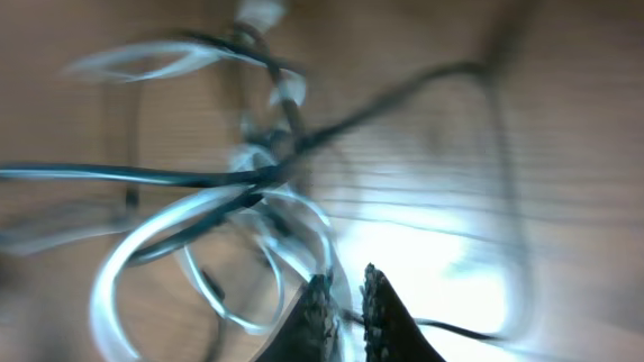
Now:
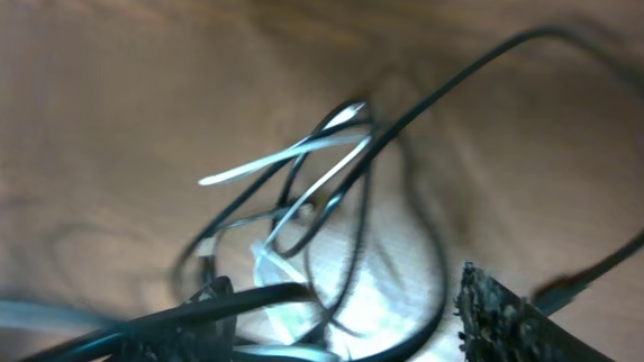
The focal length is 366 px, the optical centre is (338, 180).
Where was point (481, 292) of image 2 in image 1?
on the gripper
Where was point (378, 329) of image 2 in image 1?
[349, 226]
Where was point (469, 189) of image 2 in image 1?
[391, 40]
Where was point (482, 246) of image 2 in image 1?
[424, 98]
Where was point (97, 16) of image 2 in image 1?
out of view
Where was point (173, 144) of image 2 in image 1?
[81, 116]
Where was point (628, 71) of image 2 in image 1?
out of view
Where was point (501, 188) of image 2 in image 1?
[425, 24]
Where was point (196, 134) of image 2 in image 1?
[98, 96]
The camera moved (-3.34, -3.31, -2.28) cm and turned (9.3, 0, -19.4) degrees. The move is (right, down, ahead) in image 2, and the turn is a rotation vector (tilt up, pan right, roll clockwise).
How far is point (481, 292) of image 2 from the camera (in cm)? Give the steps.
In image 1: it moves with the camera, so can't triangulate
Estimated depth ≈ 8.4 cm
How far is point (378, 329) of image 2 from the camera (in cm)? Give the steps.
In image 1: (349, 226)
Lens distortion: small
Corrected for the turn = (349, 226) rotated by (-9.3, 0, 19.4) degrees = (323, 288)
Parallax in x = 323 − 378 = -55 px
Pixels from centre = 323 − 338 = -15 px
Depth = (focal length × move right − pixels from centre × move ahead) / parallax = (366 × (-3.34) − (-15) × (-2.28)) / (-55) = (-1222.44 − 34.2) / (-55) = -1256.64 / (-55) = 22.8 cm
